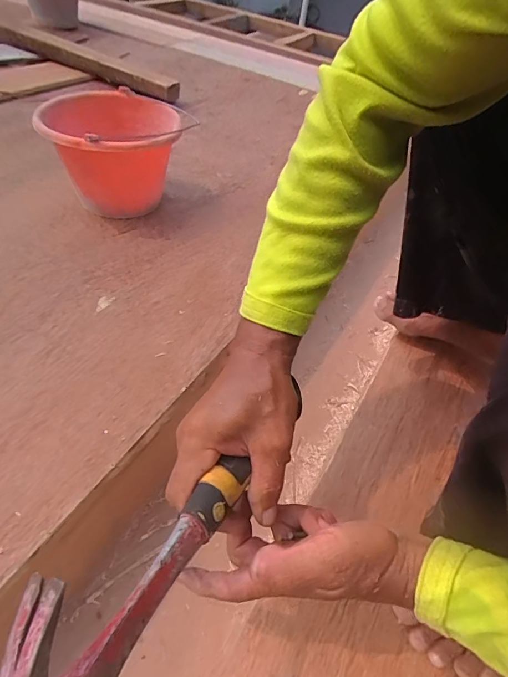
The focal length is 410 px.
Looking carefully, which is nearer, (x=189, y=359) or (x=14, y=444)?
(x=14, y=444)

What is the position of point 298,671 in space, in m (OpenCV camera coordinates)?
(0.038, 0.285, 0.349)

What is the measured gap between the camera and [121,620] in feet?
0.635

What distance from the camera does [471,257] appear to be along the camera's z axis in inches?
16.82

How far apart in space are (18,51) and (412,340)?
1.336 m

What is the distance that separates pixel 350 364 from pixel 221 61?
1.358m

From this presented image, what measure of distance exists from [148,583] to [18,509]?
0.282 m

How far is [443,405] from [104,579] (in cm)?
51.3

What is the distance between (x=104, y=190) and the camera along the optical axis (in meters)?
0.746

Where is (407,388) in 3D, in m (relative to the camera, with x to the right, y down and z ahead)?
(0.217, 0.070, 0.576)

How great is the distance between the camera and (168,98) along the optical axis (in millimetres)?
1245

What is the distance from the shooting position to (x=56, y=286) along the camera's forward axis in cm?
63.3

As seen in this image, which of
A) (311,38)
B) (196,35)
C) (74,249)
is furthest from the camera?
(311,38)

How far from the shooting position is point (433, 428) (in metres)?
0.528

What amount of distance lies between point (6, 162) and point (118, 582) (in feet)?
2.863

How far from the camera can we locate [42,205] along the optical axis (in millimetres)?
773

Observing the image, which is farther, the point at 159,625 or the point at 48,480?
the point at 159,625

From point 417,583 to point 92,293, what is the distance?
0.571m

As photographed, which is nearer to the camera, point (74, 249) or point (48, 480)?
point (48, 480)

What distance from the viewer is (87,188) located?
73.6 cm

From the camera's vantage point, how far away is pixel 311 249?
0.947 ft

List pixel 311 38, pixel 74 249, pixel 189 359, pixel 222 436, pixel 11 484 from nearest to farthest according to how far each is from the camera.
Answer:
1. pixel 222 436
2. pixel 11 484
3. pixel 189 359
4. pixel 74 249
5. pixel 311 38

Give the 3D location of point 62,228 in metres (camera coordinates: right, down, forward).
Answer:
(-0.353, -0.204, 0.755)
